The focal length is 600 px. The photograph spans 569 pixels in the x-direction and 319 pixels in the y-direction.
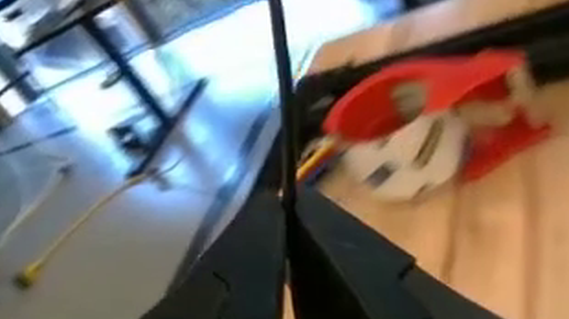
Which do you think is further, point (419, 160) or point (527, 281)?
point (419, 160)

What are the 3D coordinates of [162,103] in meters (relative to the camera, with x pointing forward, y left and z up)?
(2.892, 0.612, 0.279)

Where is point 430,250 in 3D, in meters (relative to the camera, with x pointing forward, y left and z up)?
(0.371, -0.085, -0.054)

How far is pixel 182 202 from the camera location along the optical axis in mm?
2310

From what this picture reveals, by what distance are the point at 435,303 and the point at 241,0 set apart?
3611 millimetres

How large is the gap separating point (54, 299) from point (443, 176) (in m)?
2.147

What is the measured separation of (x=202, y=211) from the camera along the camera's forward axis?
7.191 feet

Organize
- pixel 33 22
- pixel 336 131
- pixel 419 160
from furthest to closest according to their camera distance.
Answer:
1. pixel 33 22
2. pixel 336 131
3. pixel 419 160

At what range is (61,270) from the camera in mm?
2374

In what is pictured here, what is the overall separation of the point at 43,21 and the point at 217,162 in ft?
3.089

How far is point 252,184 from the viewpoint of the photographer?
2.171 m

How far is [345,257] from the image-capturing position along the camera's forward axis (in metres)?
0.077

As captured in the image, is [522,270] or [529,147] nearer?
[522,270]

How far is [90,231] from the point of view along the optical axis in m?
2.517

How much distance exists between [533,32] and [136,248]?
196.4 centimetres

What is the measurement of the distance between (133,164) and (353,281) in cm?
287.2

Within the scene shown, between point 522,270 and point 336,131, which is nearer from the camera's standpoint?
point 522,270

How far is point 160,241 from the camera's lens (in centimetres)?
217.8

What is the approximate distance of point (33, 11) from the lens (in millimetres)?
2383

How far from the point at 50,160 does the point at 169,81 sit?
35.17 inches

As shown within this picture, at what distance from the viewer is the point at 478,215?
37.2cm

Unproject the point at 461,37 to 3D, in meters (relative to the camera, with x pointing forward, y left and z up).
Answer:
(0.510, -0.146, 0.103)

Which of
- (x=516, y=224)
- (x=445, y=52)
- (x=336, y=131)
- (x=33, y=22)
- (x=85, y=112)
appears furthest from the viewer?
(x=85, y=112)
